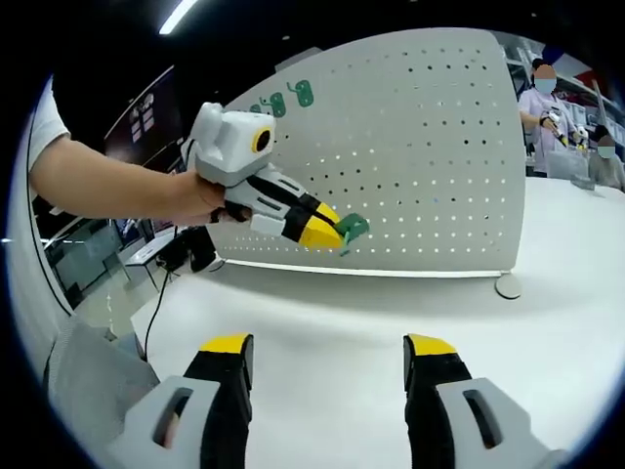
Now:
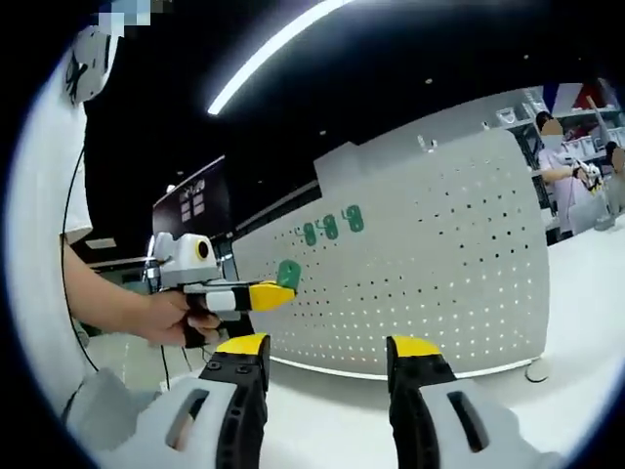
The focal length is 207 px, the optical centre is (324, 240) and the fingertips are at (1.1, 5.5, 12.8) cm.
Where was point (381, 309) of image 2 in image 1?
[352, 203]
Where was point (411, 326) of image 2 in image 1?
[386, 224]
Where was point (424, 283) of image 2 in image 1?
[395, 178]
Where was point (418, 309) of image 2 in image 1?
[391, 206]
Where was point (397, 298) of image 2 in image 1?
[370, 192]
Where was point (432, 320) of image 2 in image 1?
[406, 221]
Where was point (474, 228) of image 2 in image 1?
[444, 127]
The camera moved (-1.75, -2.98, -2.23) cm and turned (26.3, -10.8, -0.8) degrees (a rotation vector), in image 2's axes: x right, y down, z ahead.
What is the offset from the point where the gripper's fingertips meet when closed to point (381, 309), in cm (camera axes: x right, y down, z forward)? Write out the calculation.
In image 1: (352, 203)
Lens distortion: too large to triangulate
Depth ≈ 32.6 cm
Right of the camera ≈ 9.6 cm
Down from the camera ≈ 11.6 cm
From the fingertips = (right, down, depth) - fingertips = (9.6, 11.6, 32.6) - (1.1, 5.5, 12.8) = (8.5, 6.1, 19.8) cm
Is that point where the fingertips would close? no
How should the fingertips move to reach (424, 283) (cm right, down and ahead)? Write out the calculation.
In image 1: (395, 178)
Lens distortion: too large to triangulate
Depth ≈ 28.2 cm
Right of the camera ≈ 15.1 cm
Down from the camera ≈ 6.5 cm
From the fingertips = (right, down, depth) - fingertips = (15.1, 6.5, 28.2) - (1.1, 5.5, 12.8) = (14.0, 1.0, 15.4) cm
Is that point where the fingertips would close? no
